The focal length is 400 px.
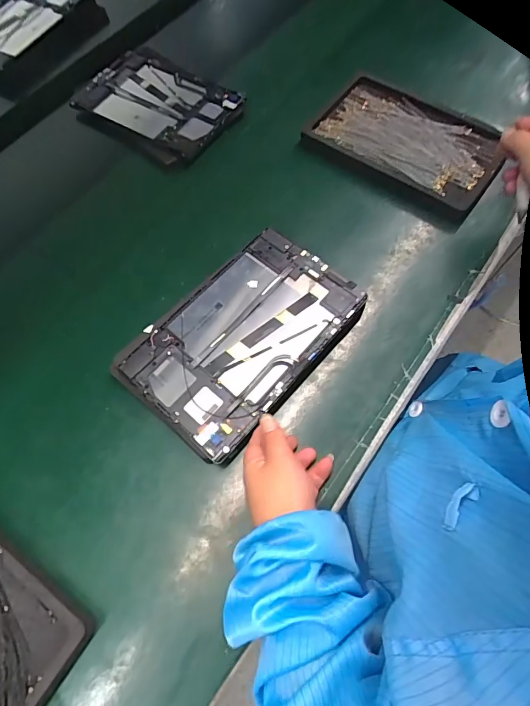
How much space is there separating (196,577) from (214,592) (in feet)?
0.068

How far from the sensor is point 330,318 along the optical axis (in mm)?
433

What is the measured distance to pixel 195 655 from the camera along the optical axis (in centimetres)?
33.7

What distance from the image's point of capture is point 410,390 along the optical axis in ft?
1.392

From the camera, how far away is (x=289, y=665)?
259 millimetres

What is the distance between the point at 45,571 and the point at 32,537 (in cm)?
3.4

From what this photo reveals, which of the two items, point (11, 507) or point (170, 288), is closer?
point (11, 507)

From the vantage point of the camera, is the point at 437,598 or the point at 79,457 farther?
the point at 79,457

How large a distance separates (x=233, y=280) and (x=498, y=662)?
0.385 m

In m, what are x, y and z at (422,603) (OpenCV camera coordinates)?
(0.083, 0.131, 0.211)

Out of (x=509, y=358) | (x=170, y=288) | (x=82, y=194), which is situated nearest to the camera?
(x=170, y=288)

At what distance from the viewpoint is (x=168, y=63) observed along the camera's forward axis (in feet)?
2.234

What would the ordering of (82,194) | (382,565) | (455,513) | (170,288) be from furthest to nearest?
(82,194), (170,288), (382,565), (455,513)

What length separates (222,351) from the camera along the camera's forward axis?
0.425 m

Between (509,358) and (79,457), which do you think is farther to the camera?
(509,358)

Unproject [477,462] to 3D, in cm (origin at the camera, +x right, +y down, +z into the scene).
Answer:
(13.2, 6.8, 25.1)

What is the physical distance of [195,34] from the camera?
2.485ft

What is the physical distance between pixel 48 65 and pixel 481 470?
96.2cm

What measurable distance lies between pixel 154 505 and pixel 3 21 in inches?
38.09

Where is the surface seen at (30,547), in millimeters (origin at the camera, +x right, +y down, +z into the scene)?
(-222, 183, 379)

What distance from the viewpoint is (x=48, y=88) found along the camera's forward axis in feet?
2.092

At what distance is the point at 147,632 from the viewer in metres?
0.346

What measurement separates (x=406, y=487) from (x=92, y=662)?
300mm
